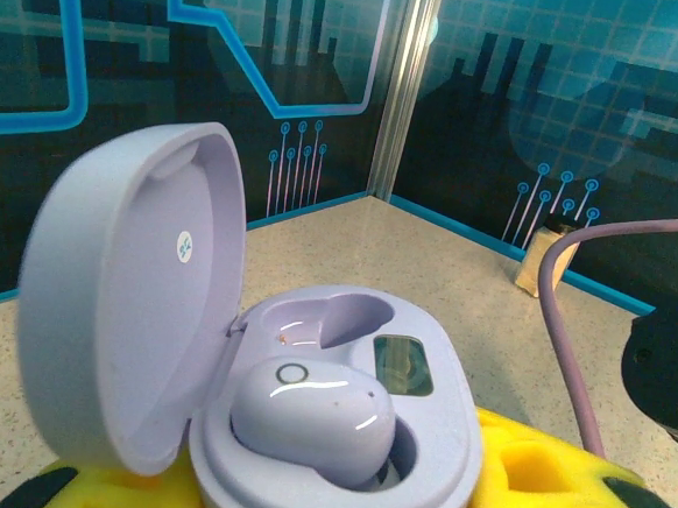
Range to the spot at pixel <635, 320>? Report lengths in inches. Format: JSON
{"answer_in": 7.8}
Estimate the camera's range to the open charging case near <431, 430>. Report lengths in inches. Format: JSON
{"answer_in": 2.2}
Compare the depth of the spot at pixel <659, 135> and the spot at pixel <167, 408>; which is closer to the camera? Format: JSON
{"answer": "spot at pixel <167, 408>"}
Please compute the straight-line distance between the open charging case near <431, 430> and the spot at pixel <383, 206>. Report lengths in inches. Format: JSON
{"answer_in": 29.7}
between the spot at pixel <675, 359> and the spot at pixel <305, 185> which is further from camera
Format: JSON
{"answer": "spot at pixel <305, 185>"}
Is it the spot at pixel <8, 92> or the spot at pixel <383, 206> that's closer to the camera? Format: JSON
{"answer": "spot at pixel <8, 92>"}
